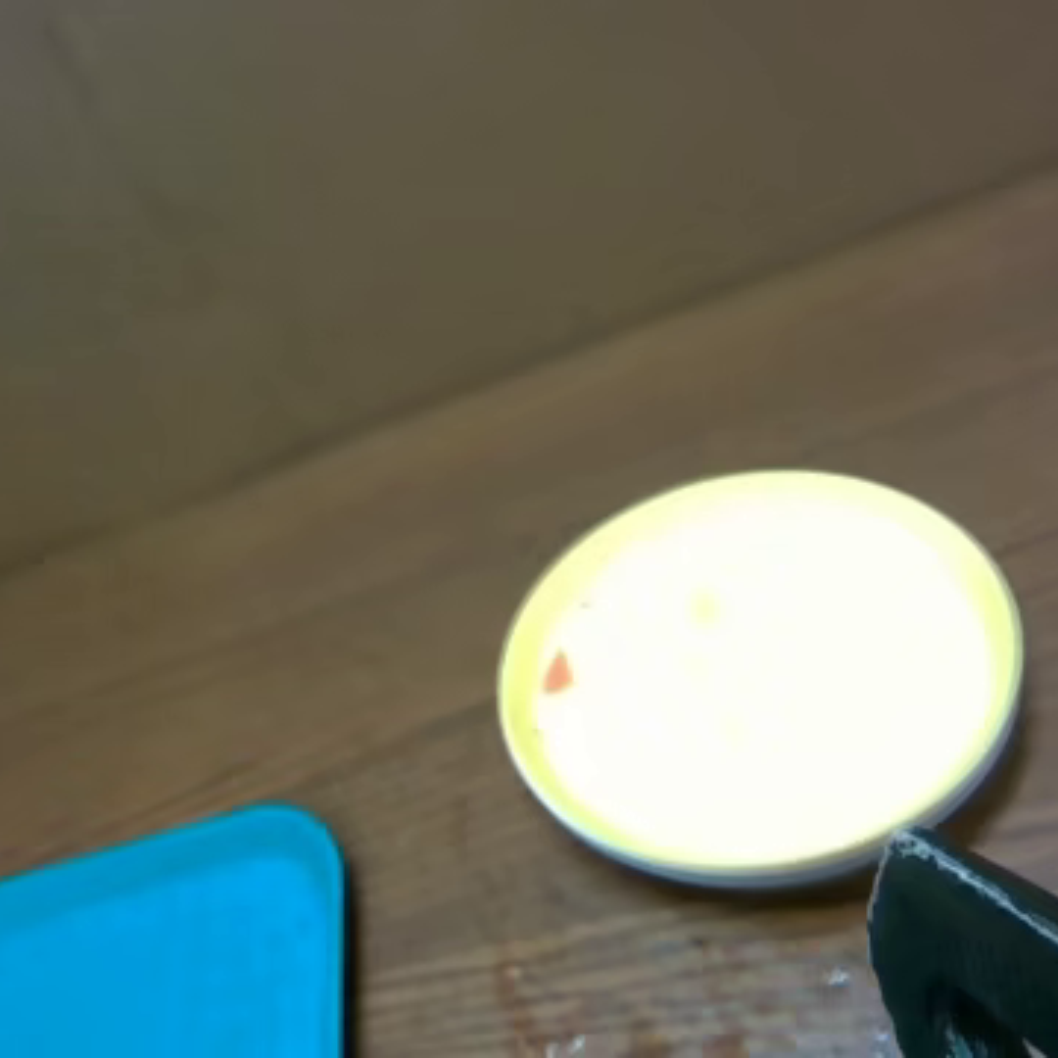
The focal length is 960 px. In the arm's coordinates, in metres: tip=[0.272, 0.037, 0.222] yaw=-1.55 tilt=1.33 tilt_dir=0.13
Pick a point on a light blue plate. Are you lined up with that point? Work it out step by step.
Light blue plate: pixel (148, 950)
Where the gripper would land if it went straight down: below the picture
Offset right in the picture ≈ -0.220 m
Offset up in the picture ≈ 0.139 m
Picture right, in the arm's axes = (cos(yaw), sin(yaw)) = (cos(-1.55), sin(-1.55)) = (0.021, -1.000)
Picture up, in the arm's axes = (-sin(yaw), cos(yaw)) = (1.000, 0.021)
Move = offset right * picture right + offset up * picture up = -0.220 * (0.021, -1.000) + 0.139 * (1.000, 0.021) = (0.134, 0.223) m
New position = tip + move = (0.272, 0.037) + (0.134, 0.223) = (0.406, 0.260) m
Length of the move = sqrt(0.134^2 + 0.223^2) = 0.260 m
Lined up (within 0.02 m)? 0.260 >= 0.02, so no
